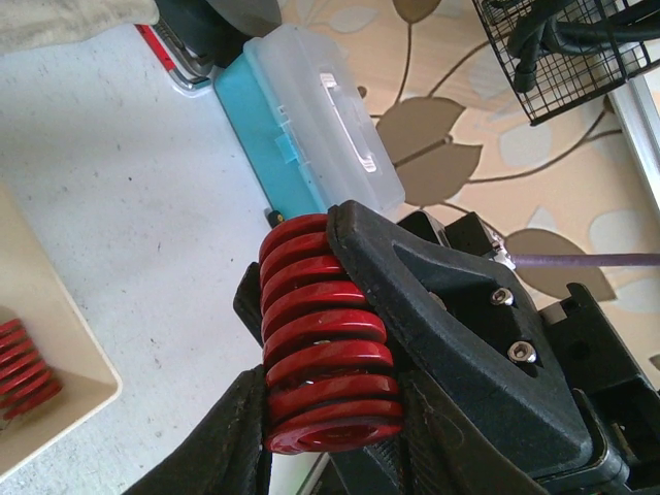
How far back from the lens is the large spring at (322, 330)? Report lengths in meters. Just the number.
0.085

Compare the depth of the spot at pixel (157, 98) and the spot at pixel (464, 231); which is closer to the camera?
spot at pixel (464, 231)

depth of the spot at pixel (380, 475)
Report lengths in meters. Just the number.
0.115

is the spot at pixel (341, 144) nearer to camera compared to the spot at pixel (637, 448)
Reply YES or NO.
NO

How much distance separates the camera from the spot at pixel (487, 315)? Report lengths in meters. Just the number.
0.125

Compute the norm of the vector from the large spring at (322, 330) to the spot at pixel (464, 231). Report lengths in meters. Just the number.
0.126

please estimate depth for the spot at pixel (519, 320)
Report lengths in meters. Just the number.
0.120

